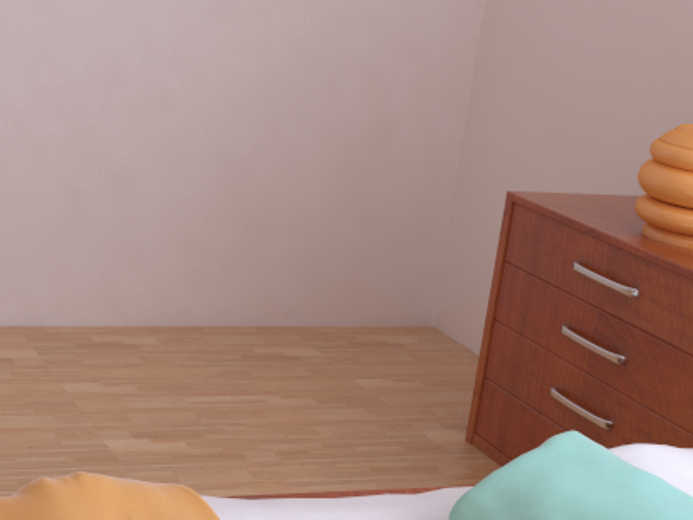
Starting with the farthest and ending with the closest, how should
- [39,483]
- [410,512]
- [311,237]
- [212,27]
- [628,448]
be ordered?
[311,237], [212,27], [628,448], [410,512], [39,483]

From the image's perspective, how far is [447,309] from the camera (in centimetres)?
454

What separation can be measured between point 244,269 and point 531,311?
43.3 inches

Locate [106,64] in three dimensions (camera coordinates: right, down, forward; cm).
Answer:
(-64, -52, 392)

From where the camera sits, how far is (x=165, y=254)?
13.6 feet

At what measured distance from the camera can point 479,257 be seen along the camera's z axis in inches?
173

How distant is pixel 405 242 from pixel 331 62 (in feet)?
2.00

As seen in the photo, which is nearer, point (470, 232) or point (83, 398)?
point (83, 398)

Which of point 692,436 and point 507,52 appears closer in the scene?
point 692,436

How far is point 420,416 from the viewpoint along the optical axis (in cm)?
378

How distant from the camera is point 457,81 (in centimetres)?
441

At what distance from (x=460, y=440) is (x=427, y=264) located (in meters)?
0.98

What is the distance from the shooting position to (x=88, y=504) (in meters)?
2.14

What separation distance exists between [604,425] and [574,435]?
0.75 m

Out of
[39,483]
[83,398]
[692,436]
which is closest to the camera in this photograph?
[39,483]

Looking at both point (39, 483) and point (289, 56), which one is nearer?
point (39, 483)

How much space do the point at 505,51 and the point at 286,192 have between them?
735 millimetres

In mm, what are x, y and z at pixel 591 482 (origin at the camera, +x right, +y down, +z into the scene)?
(364, 333, 2289)

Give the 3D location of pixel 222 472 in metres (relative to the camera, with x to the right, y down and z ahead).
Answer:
(-0.27, 0.46, 3.23)

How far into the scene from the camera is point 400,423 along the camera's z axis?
371cm

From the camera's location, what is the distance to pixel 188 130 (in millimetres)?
4078

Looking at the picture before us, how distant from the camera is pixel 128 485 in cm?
224

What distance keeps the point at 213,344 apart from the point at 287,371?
257 millimetres
